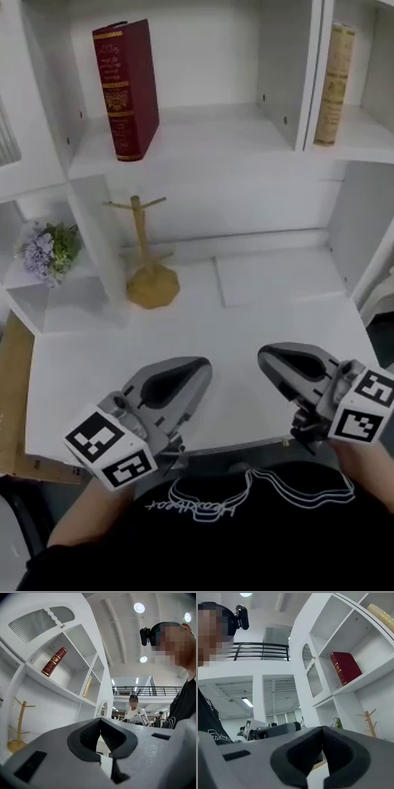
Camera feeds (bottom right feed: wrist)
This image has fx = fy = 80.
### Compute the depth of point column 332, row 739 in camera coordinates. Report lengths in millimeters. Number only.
79

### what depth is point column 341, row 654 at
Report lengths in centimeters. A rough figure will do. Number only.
43

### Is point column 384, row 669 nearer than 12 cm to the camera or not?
No.

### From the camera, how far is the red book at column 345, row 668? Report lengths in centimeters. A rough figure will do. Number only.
39

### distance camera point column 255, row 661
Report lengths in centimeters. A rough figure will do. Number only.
207

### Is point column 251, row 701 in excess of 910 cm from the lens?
No.

